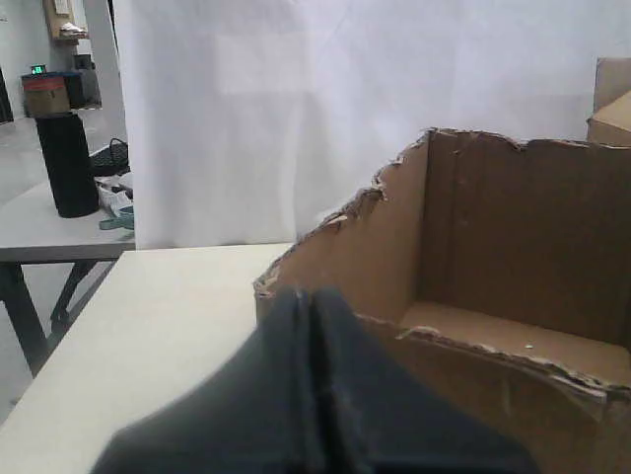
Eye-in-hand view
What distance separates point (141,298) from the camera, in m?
0.597m

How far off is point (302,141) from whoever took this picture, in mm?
662mm

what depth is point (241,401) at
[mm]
67mm

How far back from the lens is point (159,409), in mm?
425mm

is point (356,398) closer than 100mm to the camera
yes

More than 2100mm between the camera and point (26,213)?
no

